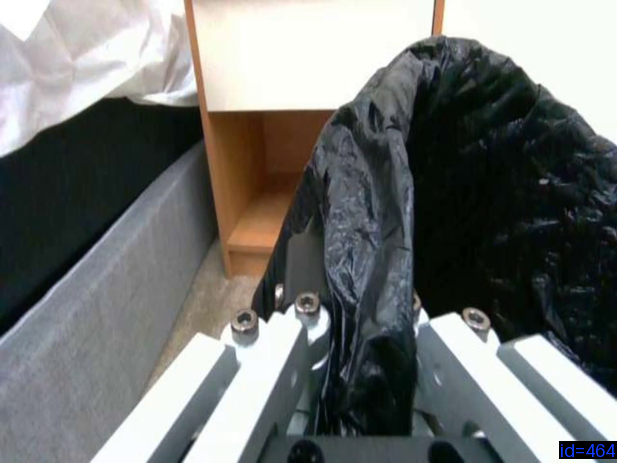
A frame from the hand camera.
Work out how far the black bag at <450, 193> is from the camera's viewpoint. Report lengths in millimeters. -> 194
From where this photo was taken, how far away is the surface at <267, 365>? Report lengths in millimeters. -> 77
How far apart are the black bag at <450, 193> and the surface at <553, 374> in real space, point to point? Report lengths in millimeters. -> 133
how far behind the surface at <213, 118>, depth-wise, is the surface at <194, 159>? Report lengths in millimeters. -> 115
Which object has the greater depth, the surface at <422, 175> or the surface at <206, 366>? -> surface at <422, 175>
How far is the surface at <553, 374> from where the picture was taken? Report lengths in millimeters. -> 72
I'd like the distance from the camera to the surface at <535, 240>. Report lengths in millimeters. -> 197
